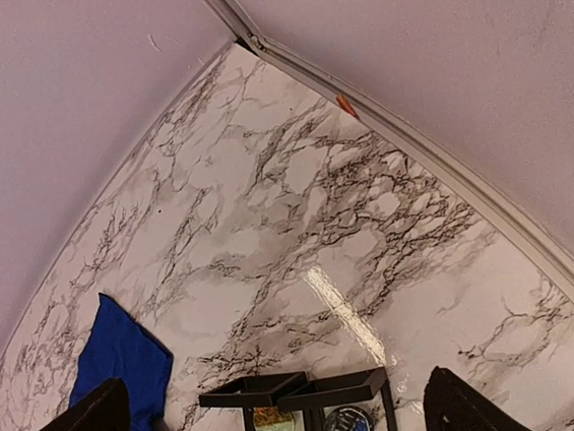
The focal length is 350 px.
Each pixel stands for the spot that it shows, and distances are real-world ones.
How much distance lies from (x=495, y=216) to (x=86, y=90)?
541mm

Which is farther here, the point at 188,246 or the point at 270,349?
the point at 188,246

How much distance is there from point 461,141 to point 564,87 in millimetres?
162

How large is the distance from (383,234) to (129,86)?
421 mm

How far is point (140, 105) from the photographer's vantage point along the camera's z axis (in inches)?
19.77

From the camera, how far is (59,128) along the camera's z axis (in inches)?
17.22

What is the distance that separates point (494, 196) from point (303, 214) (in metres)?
0.195

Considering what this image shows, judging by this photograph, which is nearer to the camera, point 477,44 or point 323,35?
point 477,44

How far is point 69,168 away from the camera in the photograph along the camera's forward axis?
1.599 ft

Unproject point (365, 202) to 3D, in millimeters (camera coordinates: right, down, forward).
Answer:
(73, -12, 324)

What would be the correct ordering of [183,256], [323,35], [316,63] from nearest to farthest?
[323,35] → [183,256] → [316,63]

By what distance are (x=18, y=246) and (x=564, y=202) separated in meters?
0.757

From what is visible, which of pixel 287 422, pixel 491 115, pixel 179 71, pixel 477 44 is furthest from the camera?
pixel 179 71

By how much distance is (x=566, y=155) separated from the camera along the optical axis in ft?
0.584

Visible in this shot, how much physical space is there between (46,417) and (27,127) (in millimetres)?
491

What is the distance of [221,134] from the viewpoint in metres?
0.436

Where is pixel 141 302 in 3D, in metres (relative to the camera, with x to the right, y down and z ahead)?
(-0.185, 0.110, 0.411)

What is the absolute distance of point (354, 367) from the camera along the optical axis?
0.918 ft

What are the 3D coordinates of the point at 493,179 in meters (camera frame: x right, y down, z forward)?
(0.200, -0.036, 0.299)

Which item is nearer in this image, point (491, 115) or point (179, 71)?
point (491, 115)

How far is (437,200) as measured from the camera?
11.61 inches

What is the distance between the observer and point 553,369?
8.07 inches

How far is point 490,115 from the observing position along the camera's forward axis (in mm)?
227
